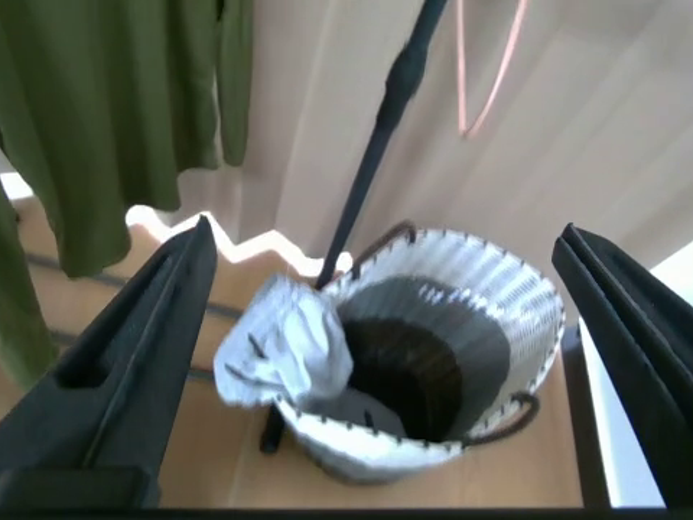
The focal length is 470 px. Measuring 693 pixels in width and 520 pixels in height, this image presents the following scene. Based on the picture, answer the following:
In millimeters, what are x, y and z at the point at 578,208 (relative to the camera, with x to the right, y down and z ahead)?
(481, -106, 971)

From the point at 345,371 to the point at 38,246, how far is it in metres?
0.74

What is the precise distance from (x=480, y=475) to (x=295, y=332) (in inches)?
28.31

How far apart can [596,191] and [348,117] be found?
51.4 cm

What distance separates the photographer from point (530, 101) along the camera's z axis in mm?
797

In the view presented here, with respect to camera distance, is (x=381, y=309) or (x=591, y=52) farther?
(x=381, y=309)

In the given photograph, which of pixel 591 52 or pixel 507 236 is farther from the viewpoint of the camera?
pixel 507 236

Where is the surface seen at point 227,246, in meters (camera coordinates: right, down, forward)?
(-0.298, -0.034, 1.186)

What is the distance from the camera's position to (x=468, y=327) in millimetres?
1002

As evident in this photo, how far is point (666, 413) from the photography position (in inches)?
3.81

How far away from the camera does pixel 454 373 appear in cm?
105.3

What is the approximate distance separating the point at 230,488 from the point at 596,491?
0.85m

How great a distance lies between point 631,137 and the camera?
0.82m

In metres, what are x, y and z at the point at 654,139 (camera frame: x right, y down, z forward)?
(0.538, -0.210, 0.810)

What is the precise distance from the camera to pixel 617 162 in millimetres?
866

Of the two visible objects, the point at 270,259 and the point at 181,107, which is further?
the point at 270,259

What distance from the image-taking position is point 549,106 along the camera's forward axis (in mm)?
800

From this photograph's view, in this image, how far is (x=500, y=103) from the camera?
31.63 inches

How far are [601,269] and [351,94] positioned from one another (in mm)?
733

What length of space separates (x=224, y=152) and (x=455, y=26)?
451mm

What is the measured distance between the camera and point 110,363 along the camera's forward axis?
96mm
